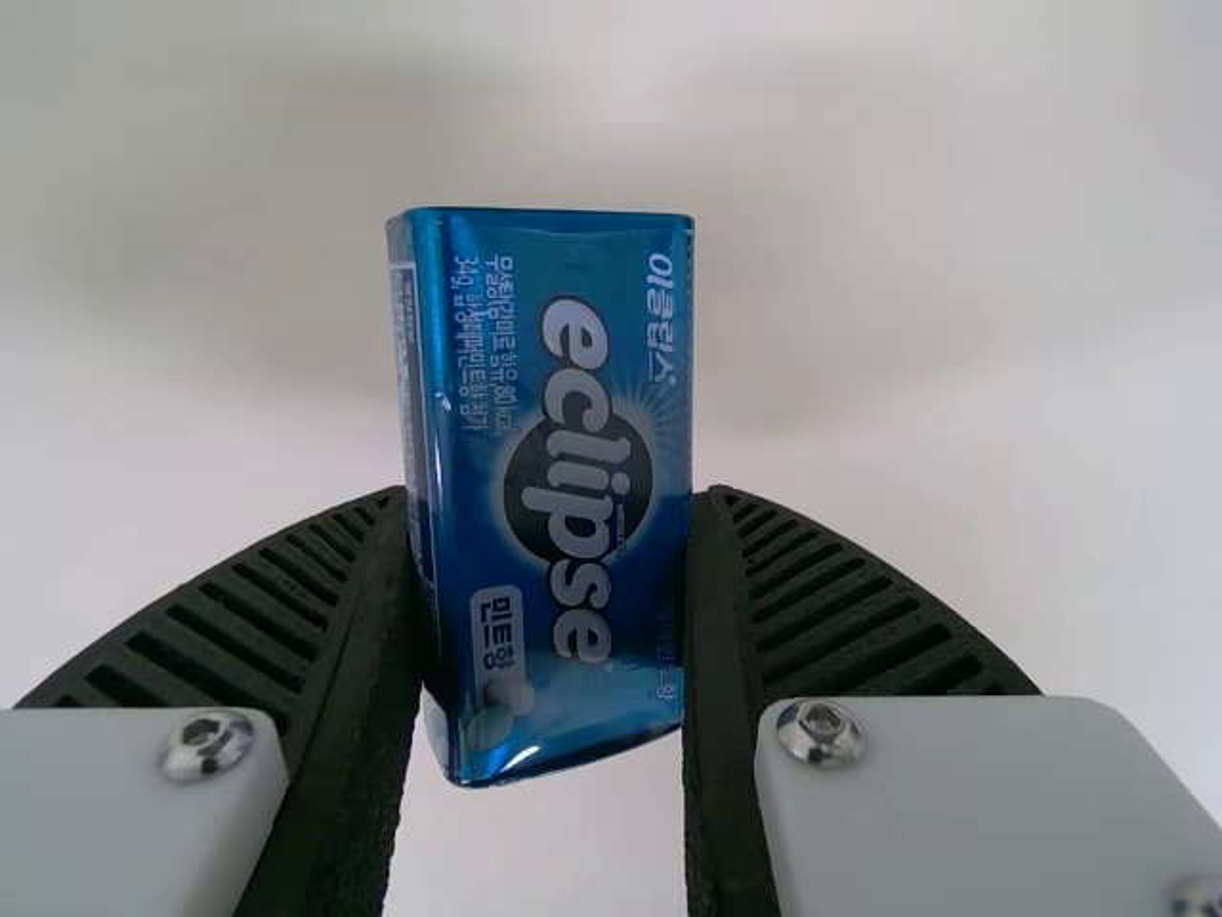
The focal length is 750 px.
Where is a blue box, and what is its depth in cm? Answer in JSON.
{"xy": [541, 319], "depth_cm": 9.1}
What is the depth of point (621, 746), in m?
0.10
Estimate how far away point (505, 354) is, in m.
0.09
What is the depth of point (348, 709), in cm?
7.3
